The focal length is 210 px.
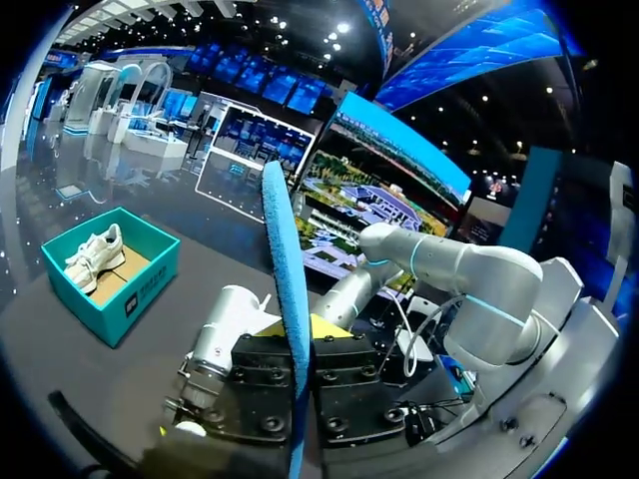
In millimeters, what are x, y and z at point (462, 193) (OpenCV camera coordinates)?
(1943, -593, 2186)

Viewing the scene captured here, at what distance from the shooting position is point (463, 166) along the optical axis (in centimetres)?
545.0

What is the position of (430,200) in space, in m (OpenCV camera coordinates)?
(1.469, -0.483, 2.305)

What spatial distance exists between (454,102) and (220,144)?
6.456 m

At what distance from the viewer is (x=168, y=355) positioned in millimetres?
360

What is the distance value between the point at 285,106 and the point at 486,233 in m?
6.721

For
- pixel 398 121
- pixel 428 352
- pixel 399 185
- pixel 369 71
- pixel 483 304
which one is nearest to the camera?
pixel 483 304

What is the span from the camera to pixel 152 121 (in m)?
3.438

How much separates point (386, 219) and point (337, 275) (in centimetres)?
88.5

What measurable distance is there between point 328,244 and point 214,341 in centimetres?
211.1

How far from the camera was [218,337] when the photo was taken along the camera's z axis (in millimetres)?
330

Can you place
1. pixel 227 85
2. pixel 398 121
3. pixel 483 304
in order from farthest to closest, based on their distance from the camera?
pixel 227 85 → pixel 398 121 → pixel 483 304

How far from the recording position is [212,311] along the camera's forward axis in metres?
0.380

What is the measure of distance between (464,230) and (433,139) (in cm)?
298.2

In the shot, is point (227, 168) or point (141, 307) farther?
point (227, 168)

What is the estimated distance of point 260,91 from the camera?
16.049ft

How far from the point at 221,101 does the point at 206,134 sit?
111.3 centimetres

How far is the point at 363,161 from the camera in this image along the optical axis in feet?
7.225

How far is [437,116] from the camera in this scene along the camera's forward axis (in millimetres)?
4354

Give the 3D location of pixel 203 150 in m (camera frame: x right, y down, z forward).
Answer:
(-3.182, -2.585, 5.182)

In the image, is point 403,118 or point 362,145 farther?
point 403,118

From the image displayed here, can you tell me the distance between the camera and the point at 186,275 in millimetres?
641

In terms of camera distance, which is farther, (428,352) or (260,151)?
(260,151)
